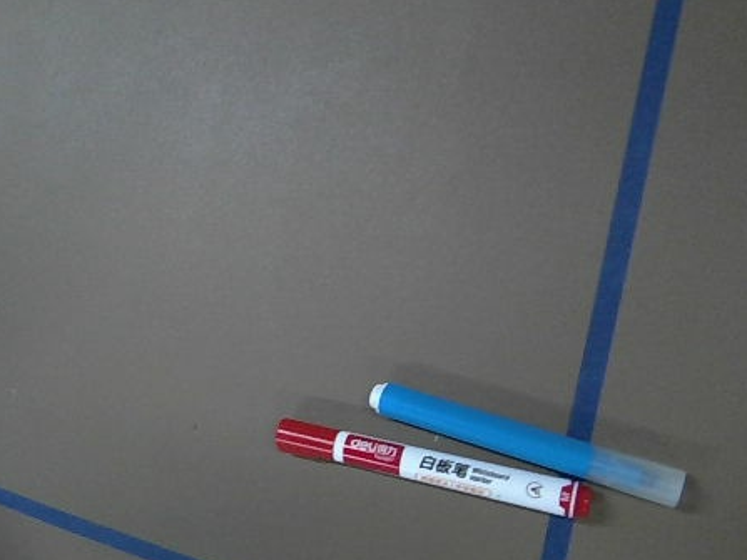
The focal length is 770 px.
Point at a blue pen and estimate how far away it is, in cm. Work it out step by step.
Location: (644, 478)
Opposite edges: (371, 392), (680, 490)
Size in the image = √((680 - 371)² + (490 - 392)²) = 324 px
True size ≈ 13.3 cm
Distance = focal length · true size / size in the image = 770 · 13.3 / 324 = 31.6 cm
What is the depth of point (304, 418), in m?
0.385
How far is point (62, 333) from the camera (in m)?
0.447
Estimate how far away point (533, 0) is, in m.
0.336
